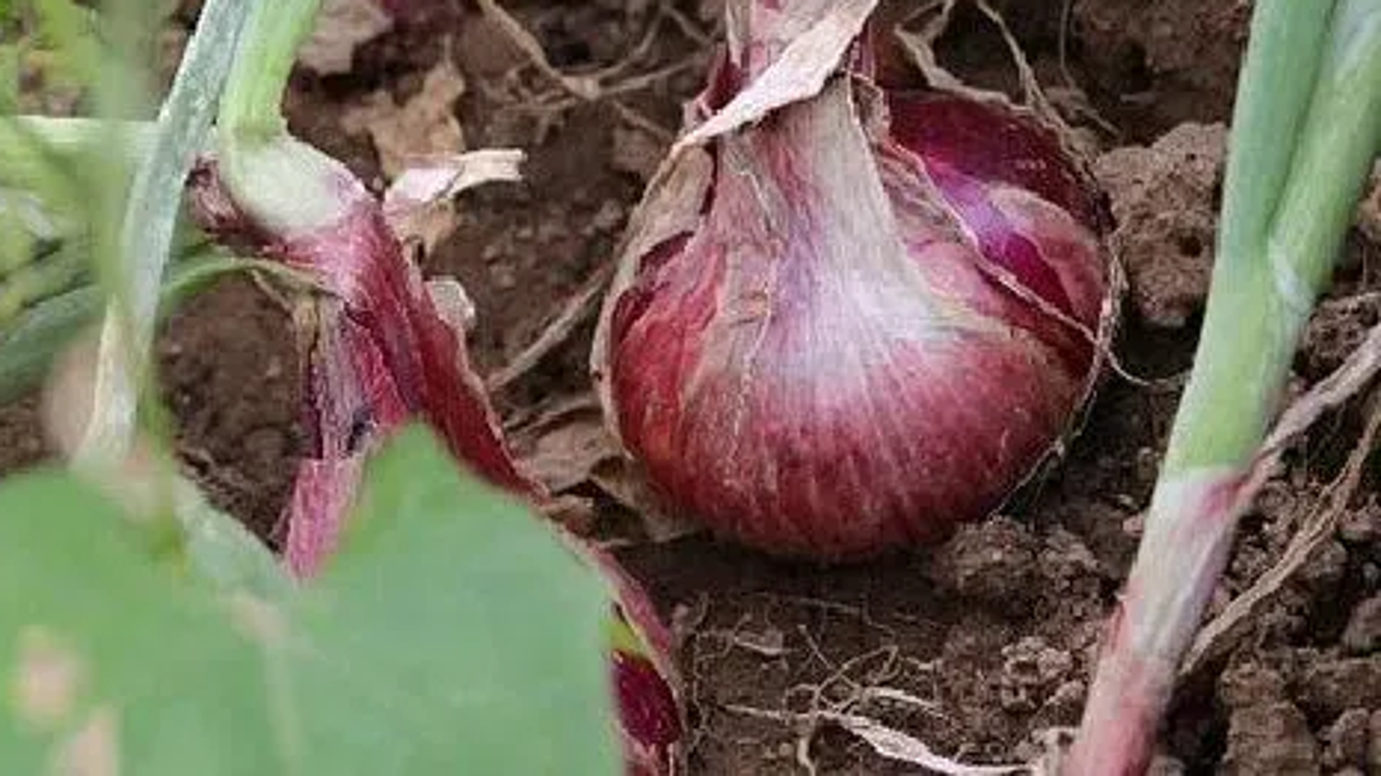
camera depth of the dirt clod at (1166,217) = 619 mm.
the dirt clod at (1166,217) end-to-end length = 27 mm.
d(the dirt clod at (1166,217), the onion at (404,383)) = 120 mm.
